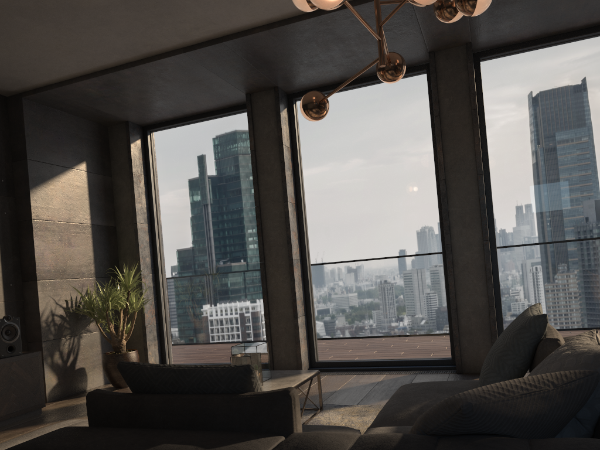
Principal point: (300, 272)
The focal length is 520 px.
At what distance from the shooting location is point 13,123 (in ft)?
16.8

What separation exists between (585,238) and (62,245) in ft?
16.7

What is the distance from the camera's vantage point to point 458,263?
480 cm

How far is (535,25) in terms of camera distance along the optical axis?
14.6 feet

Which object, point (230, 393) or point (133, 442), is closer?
point (133, 442)

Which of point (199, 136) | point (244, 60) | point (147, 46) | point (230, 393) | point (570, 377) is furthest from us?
point (199, 136)

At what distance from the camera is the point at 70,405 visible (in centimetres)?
487

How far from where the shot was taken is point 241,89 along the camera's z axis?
5381mm

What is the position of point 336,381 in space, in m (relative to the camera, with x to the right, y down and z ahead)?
(0.34, 1.04, 4.93)

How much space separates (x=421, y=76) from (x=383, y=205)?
132cm

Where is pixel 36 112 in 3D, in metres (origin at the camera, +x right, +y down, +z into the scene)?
(-2.66, -1.61, 5.23)

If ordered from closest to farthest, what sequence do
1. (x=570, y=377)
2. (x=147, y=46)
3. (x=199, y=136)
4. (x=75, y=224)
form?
(x=570, y=377)
(x=147, y=46)
(x=75, y=224)
(x=199, y=136)

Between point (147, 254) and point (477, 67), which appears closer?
point (477, 67)

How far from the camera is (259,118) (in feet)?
18.0

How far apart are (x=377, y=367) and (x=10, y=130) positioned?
4.37 m

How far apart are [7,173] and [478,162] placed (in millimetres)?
4506

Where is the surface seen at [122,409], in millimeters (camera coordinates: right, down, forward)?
(-583, 448, 1695)

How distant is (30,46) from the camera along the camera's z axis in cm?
418

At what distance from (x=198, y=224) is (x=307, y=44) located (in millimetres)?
2493

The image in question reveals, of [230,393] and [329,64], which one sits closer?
[230,393]

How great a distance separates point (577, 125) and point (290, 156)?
2.74m

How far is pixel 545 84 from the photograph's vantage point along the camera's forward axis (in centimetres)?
475

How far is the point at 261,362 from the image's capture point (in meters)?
3.56
